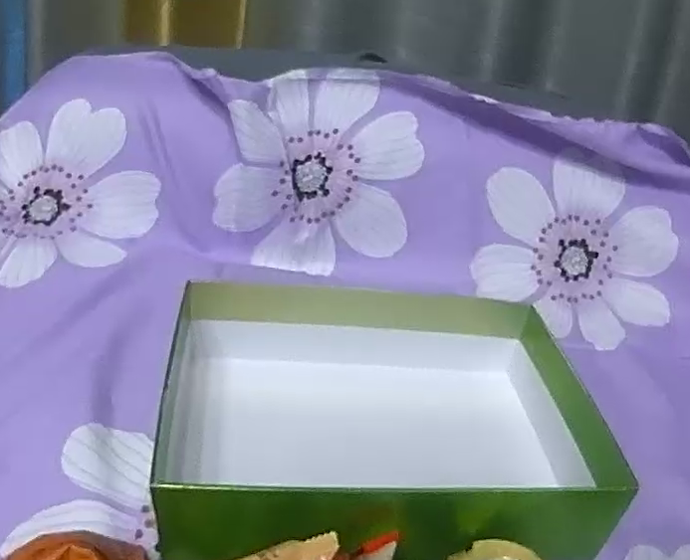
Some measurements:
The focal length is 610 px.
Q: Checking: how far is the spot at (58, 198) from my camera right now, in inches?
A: 24.5 in from the camera.
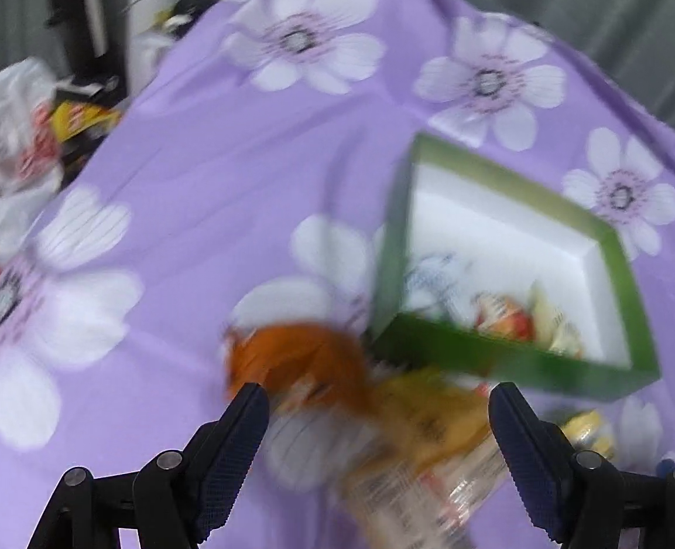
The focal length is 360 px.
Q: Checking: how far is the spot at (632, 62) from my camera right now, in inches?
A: 24.2 in from the camera.
